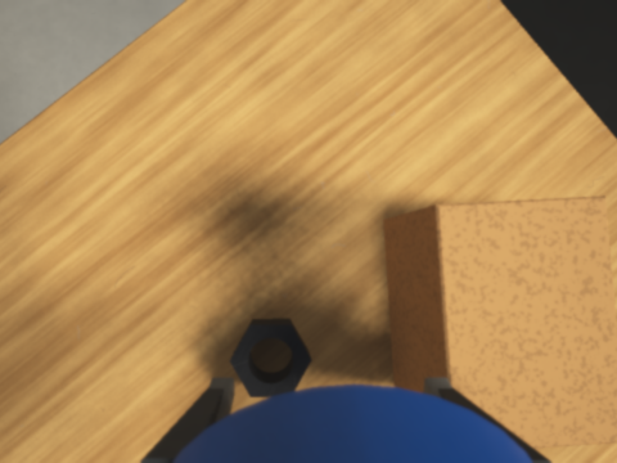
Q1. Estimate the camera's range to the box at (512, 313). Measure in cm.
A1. 14.1 centimeters

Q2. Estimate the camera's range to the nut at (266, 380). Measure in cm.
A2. 19.0 centimeters

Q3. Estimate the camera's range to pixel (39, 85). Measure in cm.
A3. 99.1 centimeters

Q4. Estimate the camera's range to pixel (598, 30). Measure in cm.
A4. 53.3 centimeters

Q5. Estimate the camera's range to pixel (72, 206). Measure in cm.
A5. 19.9 centimeters

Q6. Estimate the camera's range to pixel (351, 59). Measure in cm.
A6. 21.3 centimeters

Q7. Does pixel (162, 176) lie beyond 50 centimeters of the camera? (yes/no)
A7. no

